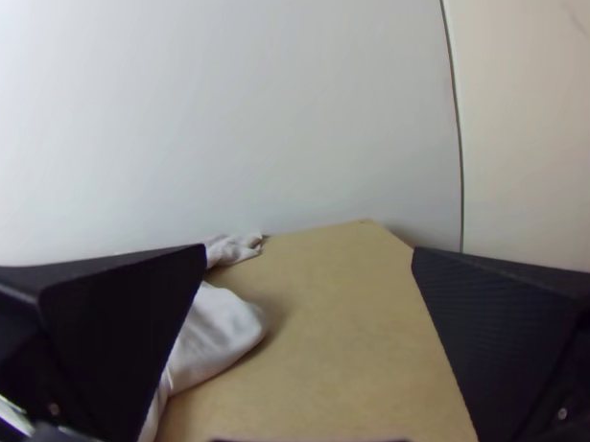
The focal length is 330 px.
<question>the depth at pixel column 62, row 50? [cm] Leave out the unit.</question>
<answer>44</answer>
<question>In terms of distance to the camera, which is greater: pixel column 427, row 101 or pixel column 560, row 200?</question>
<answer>pixel column 560, row 200</answer>
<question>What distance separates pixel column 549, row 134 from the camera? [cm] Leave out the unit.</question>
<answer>67</answer>
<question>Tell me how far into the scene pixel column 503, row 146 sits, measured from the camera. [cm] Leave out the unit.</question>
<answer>64</answer>
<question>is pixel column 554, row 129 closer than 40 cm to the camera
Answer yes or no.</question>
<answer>No.</answer>
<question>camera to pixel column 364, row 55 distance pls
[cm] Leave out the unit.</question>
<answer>55</answer>
